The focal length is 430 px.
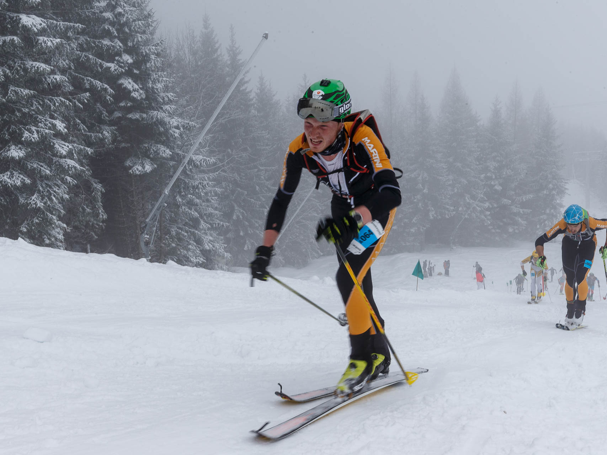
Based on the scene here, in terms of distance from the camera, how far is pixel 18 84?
12471 millimetres

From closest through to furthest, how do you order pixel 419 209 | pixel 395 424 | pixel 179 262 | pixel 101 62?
pixel 395 424 → pixel 101 62 → pixel 179 262 → pixel 419 209

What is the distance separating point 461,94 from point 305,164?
51329 millimetres

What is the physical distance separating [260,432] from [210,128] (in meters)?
31.0

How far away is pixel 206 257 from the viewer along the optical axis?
22865mm

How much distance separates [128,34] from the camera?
1747cm

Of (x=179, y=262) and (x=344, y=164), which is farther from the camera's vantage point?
(x=179, y=262)

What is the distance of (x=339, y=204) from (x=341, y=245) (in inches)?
18.6

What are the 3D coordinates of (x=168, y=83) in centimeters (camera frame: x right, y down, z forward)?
(-572, -611, 1823)

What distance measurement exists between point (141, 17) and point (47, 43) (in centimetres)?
655

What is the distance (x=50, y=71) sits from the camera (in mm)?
12889

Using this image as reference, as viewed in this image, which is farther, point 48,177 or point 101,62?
point 101,62

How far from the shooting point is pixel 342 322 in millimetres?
4031

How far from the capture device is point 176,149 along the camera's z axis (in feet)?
63.7

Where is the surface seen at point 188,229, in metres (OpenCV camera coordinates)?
(-5.57, 0.11, 20.92)

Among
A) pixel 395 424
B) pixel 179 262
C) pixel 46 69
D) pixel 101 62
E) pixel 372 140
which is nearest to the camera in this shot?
pixel 395 424

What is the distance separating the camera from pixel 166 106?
18.1 meters

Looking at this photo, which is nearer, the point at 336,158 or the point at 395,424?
the point at 395,424

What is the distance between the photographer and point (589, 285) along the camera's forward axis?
1939cm

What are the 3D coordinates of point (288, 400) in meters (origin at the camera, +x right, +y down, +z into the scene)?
(-0.11, 1.31, 3.28)

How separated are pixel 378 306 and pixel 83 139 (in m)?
13.1

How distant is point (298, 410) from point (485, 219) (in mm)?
44070

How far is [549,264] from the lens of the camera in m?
35.2
